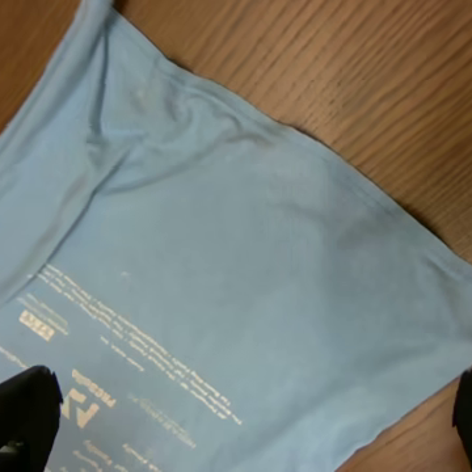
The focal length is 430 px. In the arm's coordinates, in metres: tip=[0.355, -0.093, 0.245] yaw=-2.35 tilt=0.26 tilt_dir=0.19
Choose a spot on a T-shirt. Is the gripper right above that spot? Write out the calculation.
T-shirt: at (163, 253)
Spot straight below the gripper: (329, 190)
Gap right in the image: about -0.146 m
Gap up in the image: about -0.066 m
Image right, in the arm's axes = (cos(yaw), sin(yaw)) = (cos(-2.35), sin(-2.35)) = (-0.703, -0.711)
Image up, in the arm's axes = (-sin(yaw), cos(yaw)) = (0.711, -0.703)
Move = gap right * image right + gap up * image up = -0.146 * (-0.703, -0.711) + (-0.066) * (0.711, -0.703) = (0.056, 0.150) m
Goal = tip + move = (0.355, -0.093) + (0.056, 0.150) = (0.411, 0.057) m
Distance to move = sqrt(0.056^2 + 0.150^2) = 0.160 m
Lined up (within 0.02 m)? 0.160 >= 0.02, so no
